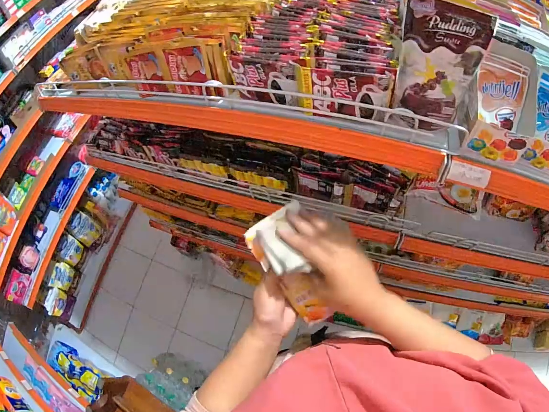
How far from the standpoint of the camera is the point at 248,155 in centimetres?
55.0

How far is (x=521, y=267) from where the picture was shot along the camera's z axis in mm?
515

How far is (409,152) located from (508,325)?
4.331 feet

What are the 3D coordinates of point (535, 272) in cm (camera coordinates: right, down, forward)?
(63.6, 17.4, 50.2)

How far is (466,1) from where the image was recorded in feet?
0.649

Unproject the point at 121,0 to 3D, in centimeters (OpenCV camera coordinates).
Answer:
(-40.1, -50.4, 53.3)

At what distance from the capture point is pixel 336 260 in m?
0.344

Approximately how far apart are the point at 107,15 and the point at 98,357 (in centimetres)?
164.7

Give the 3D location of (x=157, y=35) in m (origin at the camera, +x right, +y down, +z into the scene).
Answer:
(-0.182, -0.250, 0.363)

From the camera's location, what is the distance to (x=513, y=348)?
39.30 inches

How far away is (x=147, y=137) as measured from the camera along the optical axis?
0.616 meters

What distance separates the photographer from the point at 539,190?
27.6 centimetres

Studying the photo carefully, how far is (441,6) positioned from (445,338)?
0.399 m

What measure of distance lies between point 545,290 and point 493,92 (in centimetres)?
74.2

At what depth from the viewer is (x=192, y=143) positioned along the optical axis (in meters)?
0.579

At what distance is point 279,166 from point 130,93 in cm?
30.1

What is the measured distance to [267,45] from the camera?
12.72 inches
